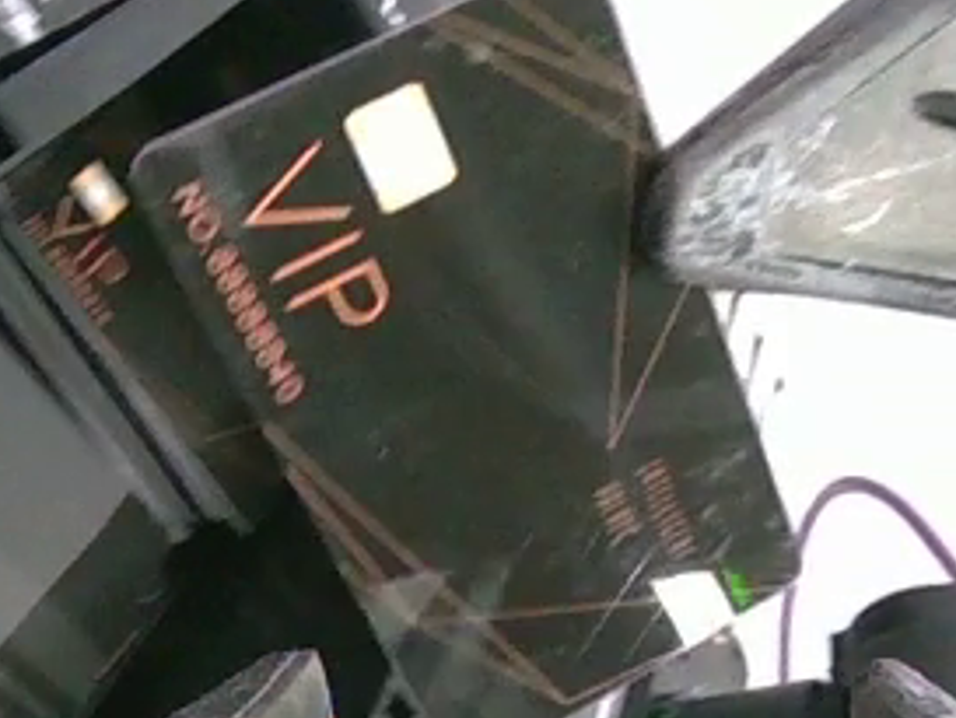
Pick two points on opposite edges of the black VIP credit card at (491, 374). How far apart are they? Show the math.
Real span ≈ 5.1 cm
Endpoints: (286, 466), (686, 287)
Span in pixels = √((686 − 286)² + (466 − 287)²) = 438 px
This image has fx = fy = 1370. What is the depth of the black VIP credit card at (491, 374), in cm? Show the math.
Depth = focal length × real span / span in pixels = 1370 × 5.1 / 438 = 16.0 cm
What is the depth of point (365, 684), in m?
0.239
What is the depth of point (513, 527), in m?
0.166
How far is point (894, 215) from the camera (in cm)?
16.2
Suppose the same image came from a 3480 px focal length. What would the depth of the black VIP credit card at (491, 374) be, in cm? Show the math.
Depth = focal length × real span / span in pixels = 3480 × 5.1 / 438 = 40.5 cm
